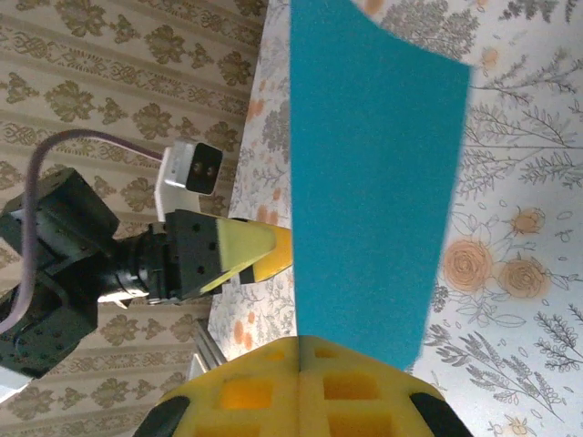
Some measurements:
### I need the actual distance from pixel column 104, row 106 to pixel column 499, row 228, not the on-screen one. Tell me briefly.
Roughly 64.4 centimeters in a straight line.

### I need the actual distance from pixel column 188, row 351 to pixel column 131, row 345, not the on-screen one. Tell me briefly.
Roughly 12.5 centimeters in a straight line.

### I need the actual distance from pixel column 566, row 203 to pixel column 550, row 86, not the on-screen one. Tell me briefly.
Roughly 8.1 centimeters in a straight line.

